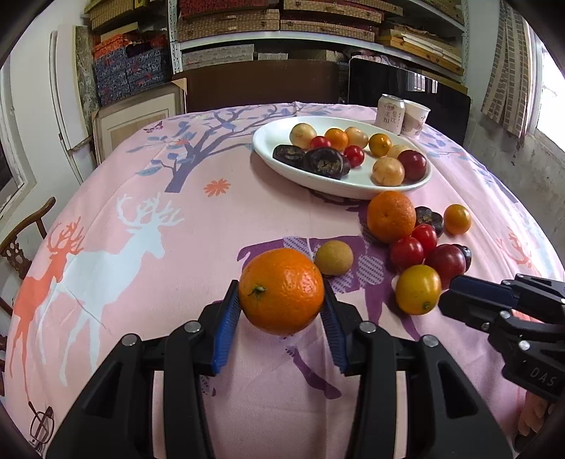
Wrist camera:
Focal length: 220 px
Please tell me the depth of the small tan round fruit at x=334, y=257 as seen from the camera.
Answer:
About 15 centimetres
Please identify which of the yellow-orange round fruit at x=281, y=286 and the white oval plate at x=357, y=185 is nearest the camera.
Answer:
The yellow-orange round fruit
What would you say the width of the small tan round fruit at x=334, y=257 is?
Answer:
About 3 centimetres
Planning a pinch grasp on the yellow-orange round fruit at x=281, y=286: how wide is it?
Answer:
About 4 centimetres
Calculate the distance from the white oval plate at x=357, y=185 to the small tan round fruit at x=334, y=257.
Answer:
About 8 centimetres
